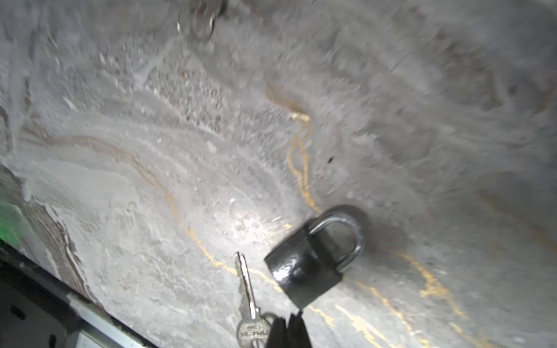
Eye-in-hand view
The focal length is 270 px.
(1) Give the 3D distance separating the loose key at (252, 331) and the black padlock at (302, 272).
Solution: ~2.2 inches.
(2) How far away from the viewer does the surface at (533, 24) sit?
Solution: ~4.4 inches.
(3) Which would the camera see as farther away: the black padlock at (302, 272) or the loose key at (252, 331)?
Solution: The loose key.
